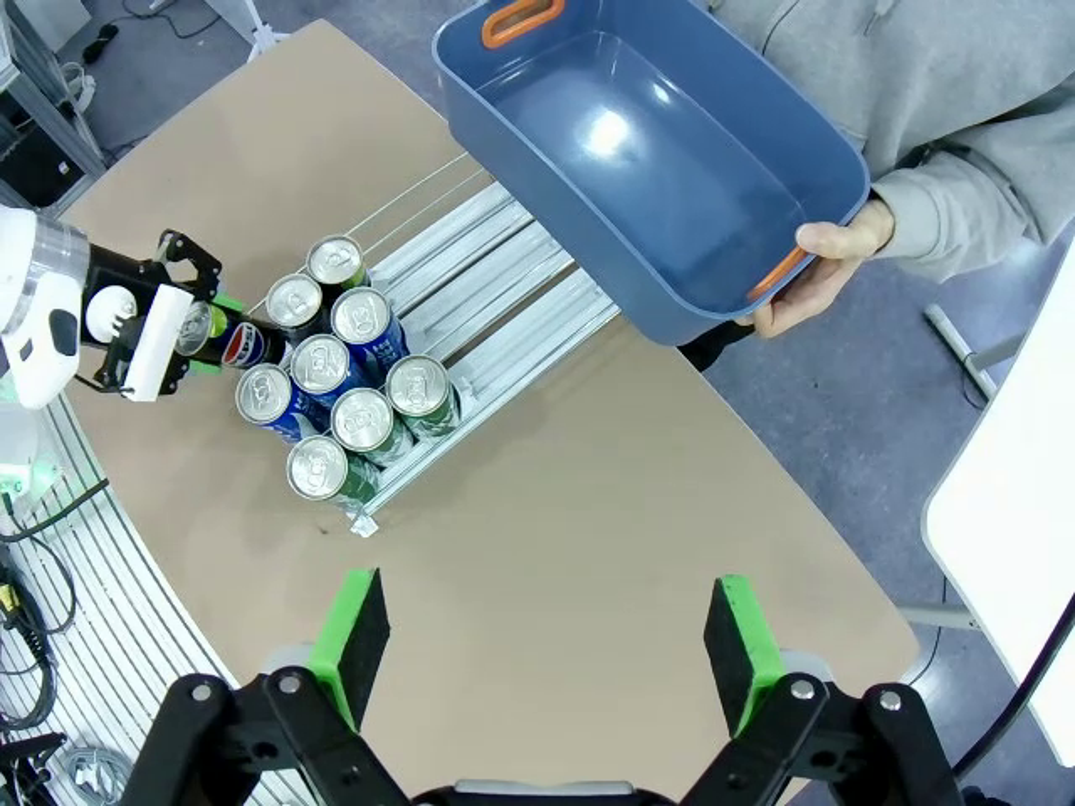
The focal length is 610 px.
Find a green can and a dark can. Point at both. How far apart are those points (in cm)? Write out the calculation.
Green can: pixel (424, 395), depth ≈ 47.9 cm
Dark can: pixel (271, 402), depth ≈ 47.1 cm
Gap across the image ≈ 13.1 cm
Depth gap = 47.9 - 47.1 = 0.8 cm
Straight-line distance = √(gap across the image² + depth gap²) = √(13.1² + 0.8²) = 13.1 cm
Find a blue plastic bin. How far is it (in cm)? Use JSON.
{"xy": [665, 155], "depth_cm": 45.0}
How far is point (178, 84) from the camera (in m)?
1.669
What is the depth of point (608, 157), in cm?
45.0
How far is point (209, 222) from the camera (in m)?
0.654
